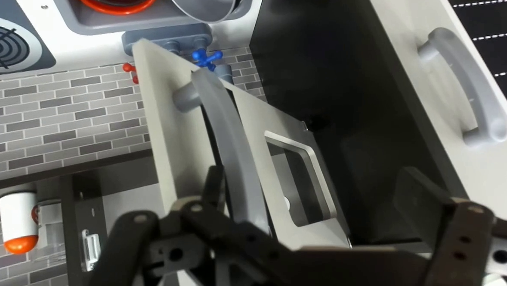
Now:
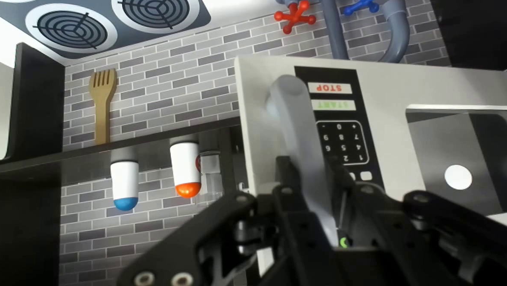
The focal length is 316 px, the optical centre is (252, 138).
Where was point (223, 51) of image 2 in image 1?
[70, 94]
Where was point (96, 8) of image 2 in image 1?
out of view
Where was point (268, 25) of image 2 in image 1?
[119, 73]
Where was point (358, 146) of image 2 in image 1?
moved
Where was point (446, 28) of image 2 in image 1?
[266, 87]
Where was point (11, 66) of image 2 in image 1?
out of view
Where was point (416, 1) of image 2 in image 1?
[245, 64]
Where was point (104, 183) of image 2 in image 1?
out of view
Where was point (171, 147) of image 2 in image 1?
[0, 199]
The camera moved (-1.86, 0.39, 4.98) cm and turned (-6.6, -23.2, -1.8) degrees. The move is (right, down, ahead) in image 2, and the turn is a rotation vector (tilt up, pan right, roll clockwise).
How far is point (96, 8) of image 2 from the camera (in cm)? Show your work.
Match in image 1: out of view, so can't triangulate
Estimated depth ≈ 42.3 cm
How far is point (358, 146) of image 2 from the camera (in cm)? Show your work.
Match in image 1: it moved, so can't triangulate
Estimated depth ≈ 19.1 cm
